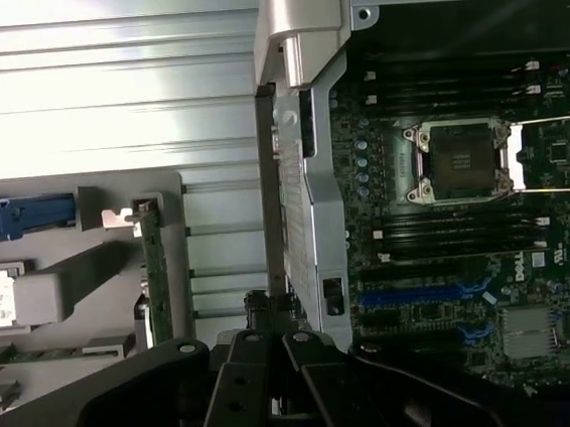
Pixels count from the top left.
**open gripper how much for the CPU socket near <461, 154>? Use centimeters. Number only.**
8.3

